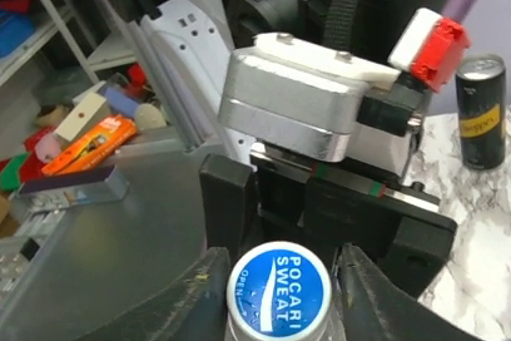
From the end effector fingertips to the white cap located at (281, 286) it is 14 mm.
